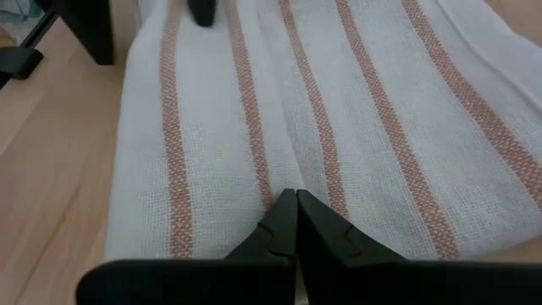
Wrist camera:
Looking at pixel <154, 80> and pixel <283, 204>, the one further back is pixel <154, 80>.
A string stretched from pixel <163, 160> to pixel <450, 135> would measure 129 millimetres.
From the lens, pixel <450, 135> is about 124 millimetres away.
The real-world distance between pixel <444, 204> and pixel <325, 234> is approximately 69 millimetres.
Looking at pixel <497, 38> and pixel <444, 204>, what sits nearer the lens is pixel <444, 204>.
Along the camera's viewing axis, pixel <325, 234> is 69 millimetres out.
